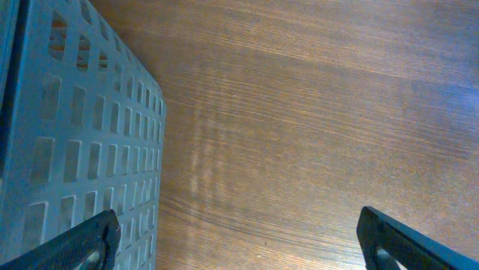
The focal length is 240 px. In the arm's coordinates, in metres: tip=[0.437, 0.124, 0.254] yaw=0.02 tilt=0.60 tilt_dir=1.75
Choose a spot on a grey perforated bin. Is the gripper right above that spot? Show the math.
Grey perforated bin: at (82, 146)
Where the gripper would land: (259, 182)
Error right in the picture ~ -0.114 m
Error up in the picture ~ 0.035 m
Picture right, in the arm's axes = (cos(yaw), sin(yaw)) = (cos(0.02), sin(0.02)) = (1.000, 0.020)
Picture up, in the arm's axes = (-sin(yaw), cos(yaw)) = (-0.020, 1.000)
Move = error right * picture right + error up * picture up = -0.114 * (1.000, 0.020) + 0.035 * (-0.020, 1.000) = (-0.115, 0.033) m
Goal = tip + move = (0.437, 0.124) + (-0.115, 0.033) = (0.322, 0.157) m
Distance to move = sqrt((-0.115)**2 + 0.033**2) = 0.120 m
Lined up (within 0.02 m)? 0.120 >= 0.02, so no
